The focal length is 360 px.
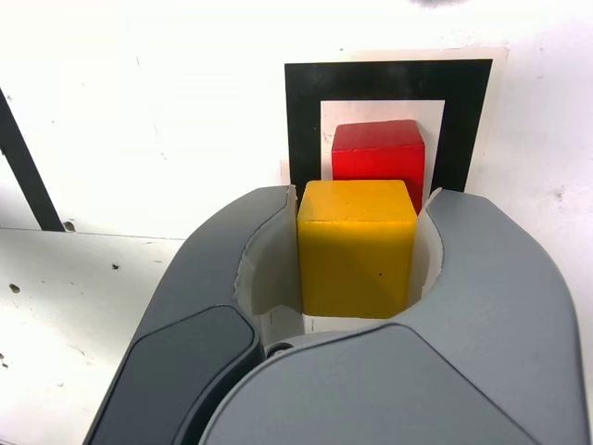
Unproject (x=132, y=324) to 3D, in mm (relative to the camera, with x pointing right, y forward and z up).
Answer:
(-137, 306, -87)

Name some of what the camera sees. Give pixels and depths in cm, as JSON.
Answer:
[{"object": "red cube", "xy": [379, 151], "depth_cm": 15.3}]

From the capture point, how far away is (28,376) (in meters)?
0.38

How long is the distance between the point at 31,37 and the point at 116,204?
102mm

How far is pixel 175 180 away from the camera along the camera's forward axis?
225mm

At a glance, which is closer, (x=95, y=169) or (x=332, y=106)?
(x=332, y=106)

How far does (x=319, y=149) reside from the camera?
20.0 centimetres

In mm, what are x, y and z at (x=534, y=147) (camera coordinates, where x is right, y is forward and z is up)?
(122, 181, 38)

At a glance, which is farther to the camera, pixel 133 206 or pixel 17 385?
pixel 17 385

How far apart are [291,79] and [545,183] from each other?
0.14m

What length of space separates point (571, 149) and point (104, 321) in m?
0.35

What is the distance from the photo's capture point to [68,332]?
0.33 metres

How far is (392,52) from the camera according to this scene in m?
0.17

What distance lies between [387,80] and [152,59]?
0.400ft

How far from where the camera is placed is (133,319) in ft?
0.99

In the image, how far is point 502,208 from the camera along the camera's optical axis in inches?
7.90

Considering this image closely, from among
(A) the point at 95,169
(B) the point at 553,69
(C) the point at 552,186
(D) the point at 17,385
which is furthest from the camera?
(D) the point at 17,385

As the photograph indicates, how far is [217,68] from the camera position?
0.19 meters
